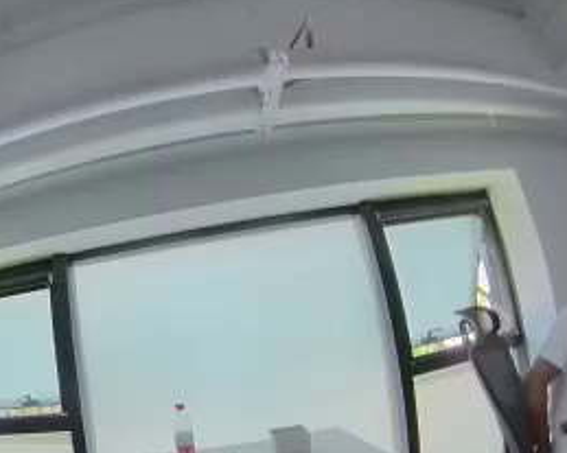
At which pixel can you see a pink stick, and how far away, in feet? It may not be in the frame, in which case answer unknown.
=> unknown
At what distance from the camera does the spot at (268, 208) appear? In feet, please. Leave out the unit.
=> 5.6
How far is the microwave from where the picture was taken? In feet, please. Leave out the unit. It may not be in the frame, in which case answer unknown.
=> unknown
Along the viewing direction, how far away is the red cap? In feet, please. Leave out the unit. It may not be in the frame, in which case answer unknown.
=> 3.2
